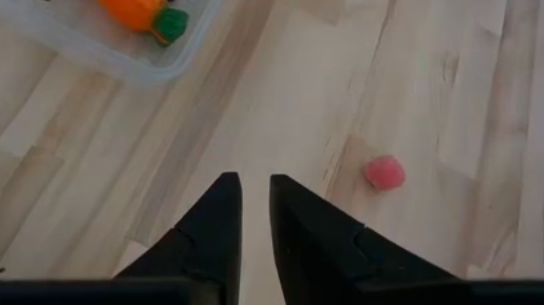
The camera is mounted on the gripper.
> Looking at this photo, what's the depth of the point at (162, 8) in cm? Answer in a sentence.
Along the camera's viewing axis, the point at (162, 8) is 33.0 cm out.
> distance camera the point at (55, 99)
Report lengths in cm. Answer in a sentence.
Relative to the camera, the point at (55, 99) sits at a depth of 31.3 cm.
> Estimate how far from the lens the point at (283, 39) is. Report lengths in cm. Answer in a sentence.
The range from the camera to the point at (283, 39) is 40.7 cm.
> Which is closer to where the photo was taken from, the point at (323, 283) or the point at (222, 11)? Answer in a sentence.
Of the point at (323, 283) and the point at (222, 11), the one in front from the camera's view is the point at (323, 283).
> From where this photo was taken, how far away is the point at (220, 257) in cm? Answer in a sentence.
The camera's distance to the point at (220, 257) comes out to 6.6 cm.
> Please tell me the depth of the point at (174, 7) as seen from the camera. Report lengths in cm. Answer in a sentence.
From where the picture was taken, the point at (174, 7) is about 37.0 cm away.
